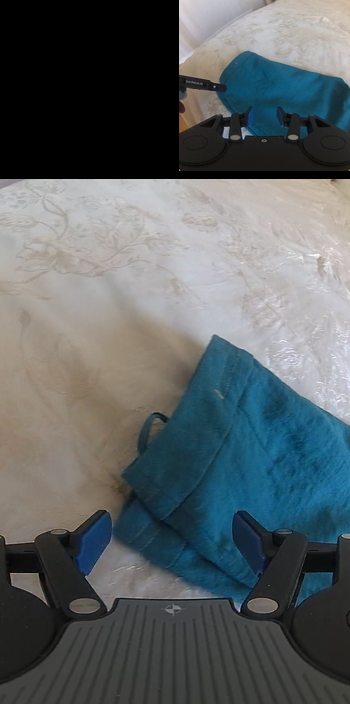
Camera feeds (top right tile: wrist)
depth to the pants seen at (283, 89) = 0.23 metres
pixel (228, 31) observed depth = 0.45 metres
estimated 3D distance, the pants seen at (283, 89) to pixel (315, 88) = 0.08 metres
